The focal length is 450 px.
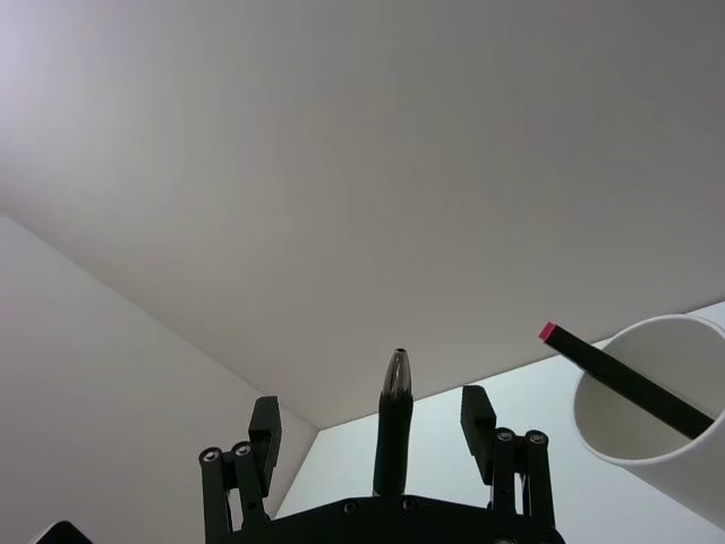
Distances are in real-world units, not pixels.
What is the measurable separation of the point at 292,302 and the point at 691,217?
456 millimetres

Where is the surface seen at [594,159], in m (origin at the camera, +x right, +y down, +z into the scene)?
(0.168, -0.081, 0.318)

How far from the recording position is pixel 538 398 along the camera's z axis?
46.1 cm

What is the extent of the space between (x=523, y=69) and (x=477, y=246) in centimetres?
16.9

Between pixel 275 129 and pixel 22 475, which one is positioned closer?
pixel 275 129

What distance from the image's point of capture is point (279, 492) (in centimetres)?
84.5

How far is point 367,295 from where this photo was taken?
1.780 feet

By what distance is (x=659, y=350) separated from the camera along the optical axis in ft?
0.83

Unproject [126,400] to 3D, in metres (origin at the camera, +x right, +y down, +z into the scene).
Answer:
(-0.417, 0.229, 0.791)

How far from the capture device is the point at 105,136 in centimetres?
52.0

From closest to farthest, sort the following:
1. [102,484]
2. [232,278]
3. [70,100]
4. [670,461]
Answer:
[670,461] → [70,100] → [232,278] → [102,484]

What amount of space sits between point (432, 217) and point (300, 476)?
0.65 metres

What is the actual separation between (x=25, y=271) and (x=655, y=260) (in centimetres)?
94.8

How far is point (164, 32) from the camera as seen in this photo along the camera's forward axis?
1.250 ft

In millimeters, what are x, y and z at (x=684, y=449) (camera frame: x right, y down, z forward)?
(141, 77, 191)

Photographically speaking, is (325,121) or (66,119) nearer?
(325,121)

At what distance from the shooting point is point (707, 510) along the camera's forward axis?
218mm

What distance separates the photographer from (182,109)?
1.440 ft

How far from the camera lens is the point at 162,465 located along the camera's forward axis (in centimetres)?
77.9

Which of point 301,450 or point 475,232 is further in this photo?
point 301,450

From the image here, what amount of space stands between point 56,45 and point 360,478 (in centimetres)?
66.8

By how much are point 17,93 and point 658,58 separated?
649 millimetres

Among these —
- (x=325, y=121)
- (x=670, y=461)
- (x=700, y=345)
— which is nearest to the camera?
(x=670, y=461)
